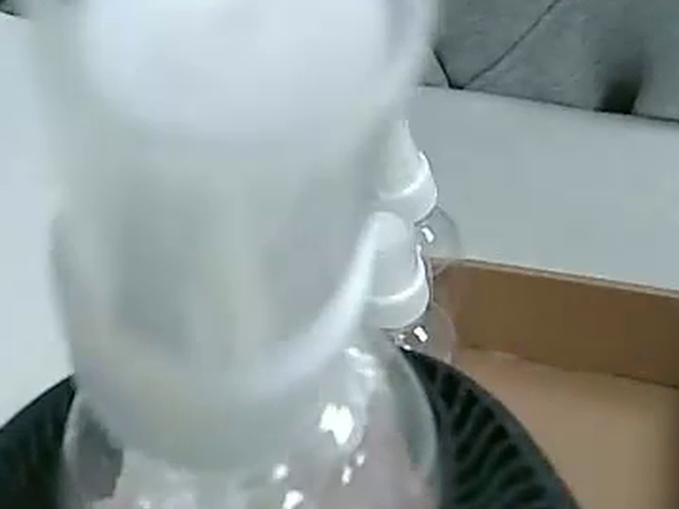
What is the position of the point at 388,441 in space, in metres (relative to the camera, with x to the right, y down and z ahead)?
(0.006, 0.023, 0.106)

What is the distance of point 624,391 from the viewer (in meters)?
0.370

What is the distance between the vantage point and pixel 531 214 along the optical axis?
1.498ft

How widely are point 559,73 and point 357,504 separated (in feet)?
1.455

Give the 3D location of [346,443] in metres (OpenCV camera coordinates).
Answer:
(0.001, 0.023, 0.106)

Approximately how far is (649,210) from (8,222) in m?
0.347

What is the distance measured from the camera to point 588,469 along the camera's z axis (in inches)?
13.59

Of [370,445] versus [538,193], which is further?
[538,193]

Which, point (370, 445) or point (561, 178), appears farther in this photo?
point (561, 178)

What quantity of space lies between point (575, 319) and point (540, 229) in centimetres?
9.4

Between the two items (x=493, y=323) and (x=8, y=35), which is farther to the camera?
(x=8, y=35)

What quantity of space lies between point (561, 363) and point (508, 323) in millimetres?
29

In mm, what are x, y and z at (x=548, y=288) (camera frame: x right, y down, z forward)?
(84, 14, 357)

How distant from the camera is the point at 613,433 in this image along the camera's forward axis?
35.6 cm

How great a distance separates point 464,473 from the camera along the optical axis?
0.338 feet

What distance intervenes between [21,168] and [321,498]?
0.462 metres

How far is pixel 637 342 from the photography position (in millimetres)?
359

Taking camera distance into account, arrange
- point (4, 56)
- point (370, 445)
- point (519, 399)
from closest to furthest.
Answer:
point (370, 445) → point (519, 399) → point (4, 56)

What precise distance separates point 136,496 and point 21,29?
607 mm

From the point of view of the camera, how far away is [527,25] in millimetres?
498

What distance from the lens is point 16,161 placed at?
0.521 metres

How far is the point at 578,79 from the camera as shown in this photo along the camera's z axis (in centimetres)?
50.3

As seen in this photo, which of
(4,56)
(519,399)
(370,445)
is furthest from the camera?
(4,56)
